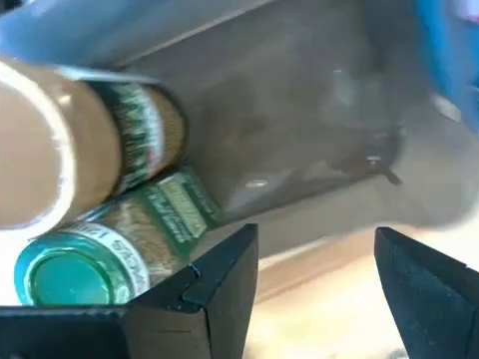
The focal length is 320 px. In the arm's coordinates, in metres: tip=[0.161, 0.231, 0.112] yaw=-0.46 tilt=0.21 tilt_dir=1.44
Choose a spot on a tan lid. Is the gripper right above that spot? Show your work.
Tan lid: at (26, 140)
Going straight down, the gripper lands at: (315, 186)
Offset right in the image ≈ -0.092 m
Offset up in the image ≈ 0.034 m
Image right, in the arm's axes = (cos(yaw), sin(yaw)) = (cos(-0.46), sin(-0.46)) = (0.896, -0.444)
Image up, in the arm's axes = (-sin(yaw), cos(yaw)) = (0.444, 0.896)
Move = offset right * image right + offset up * image up = -0.092 * (0.896, -0.444) + 0.034 * (0.444, 0.896) = (-0.067, 0.071) m
Target = tip + move = (0.161, 0.231) + (-0.067, 0.071) = (0.094, 0.302) m
Length of the move = sqrt((-0.067)^2 + 0.071^2) = 0.098 m
Lined up (within 0.02 m)? 0.098 >= 0.02, so no
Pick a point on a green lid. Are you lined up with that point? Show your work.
Green lid: at (66, 277)
Going straight down, the gripper lands at: (315, 186)
Offset right in the image ≈ -0.091 m
Offset up in the image ≈ -0.016 m
Image right, in the arm's axes = (cos(yaw), sin(yaw)) = (cos(-0.46), sin(-0.46)) = (0.896, -0.444)
Image up, in the arm's axes = (-sin(yaw), cos(yaw)) = (0.444, 0.896)
Move = offset right * image right + offset up * image up = -0.091 * (0.896, -0.444) + (-0.016) * (0.444, 0.896) = (-0.089, 0.026) m
Target = tip + move = (0.161, 0.231) + (-0.089, 0.026) = (0.072, 0.257) m
Length of the move = sqrt((-0.089)^2 + 0.026^2) = 0.093 m
Lined up (within 0.02 m)? 0.093 >= 0.02, so no
